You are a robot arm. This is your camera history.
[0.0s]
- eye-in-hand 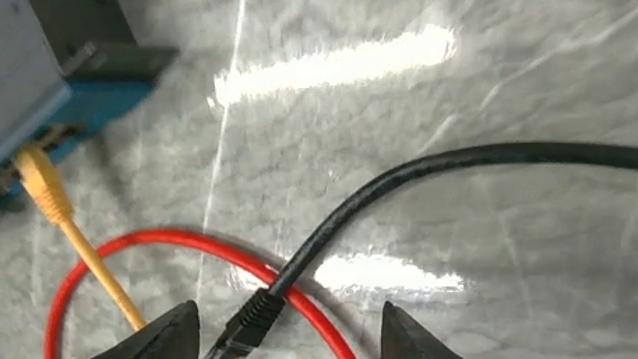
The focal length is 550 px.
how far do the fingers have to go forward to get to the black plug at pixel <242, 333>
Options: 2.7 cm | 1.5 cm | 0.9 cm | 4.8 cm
2.7 cm
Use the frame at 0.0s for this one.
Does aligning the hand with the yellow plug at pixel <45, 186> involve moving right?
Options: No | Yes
No
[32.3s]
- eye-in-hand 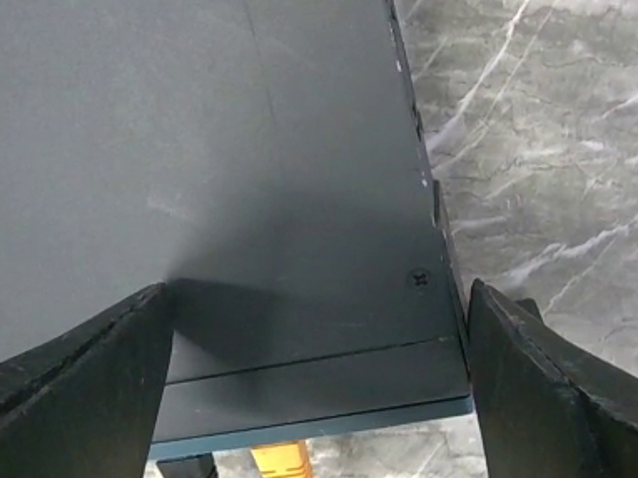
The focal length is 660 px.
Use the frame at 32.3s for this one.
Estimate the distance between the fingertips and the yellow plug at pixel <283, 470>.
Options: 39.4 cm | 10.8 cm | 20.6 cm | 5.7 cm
5.7 cm
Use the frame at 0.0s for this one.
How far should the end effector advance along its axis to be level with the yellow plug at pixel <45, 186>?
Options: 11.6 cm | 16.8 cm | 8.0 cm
8.0 cm
